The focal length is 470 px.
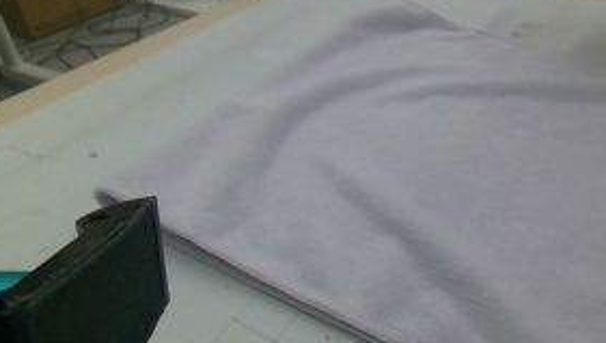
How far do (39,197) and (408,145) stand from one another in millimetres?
238

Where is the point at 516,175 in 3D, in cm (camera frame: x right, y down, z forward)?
(13.6, 0.3, 28.7)

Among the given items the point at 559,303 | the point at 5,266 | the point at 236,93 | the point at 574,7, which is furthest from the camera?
the point at 574,7

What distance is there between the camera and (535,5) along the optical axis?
0.546 metres

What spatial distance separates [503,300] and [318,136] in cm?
17.2

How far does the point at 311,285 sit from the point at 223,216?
0.074 meters

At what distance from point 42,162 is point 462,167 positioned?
0.921 feet

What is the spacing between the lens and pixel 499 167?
0.296 meters

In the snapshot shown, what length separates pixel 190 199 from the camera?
0.290 meters

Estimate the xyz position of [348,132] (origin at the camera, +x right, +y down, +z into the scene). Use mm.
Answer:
(34, -28, 339)

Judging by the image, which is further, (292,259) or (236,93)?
(236,93)

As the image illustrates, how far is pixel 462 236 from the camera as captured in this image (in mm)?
250

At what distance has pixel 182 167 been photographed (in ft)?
1.041

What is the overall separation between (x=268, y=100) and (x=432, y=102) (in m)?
0.130

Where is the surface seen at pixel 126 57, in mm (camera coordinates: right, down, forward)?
(-171, -111, 477)

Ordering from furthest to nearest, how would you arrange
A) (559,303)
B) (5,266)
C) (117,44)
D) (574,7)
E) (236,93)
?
1. (117,44)
2. (574,7)
3. (236,93)
4. (5,266)
5. (559,303)

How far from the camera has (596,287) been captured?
21.7 centimetres

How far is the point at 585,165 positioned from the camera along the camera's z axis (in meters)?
0.293

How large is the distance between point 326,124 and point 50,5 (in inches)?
87.38

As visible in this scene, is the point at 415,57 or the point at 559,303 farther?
the point at 415,57

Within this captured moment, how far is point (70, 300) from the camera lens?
0.066 m

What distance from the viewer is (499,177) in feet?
0.940

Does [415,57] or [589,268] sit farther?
[415,57]
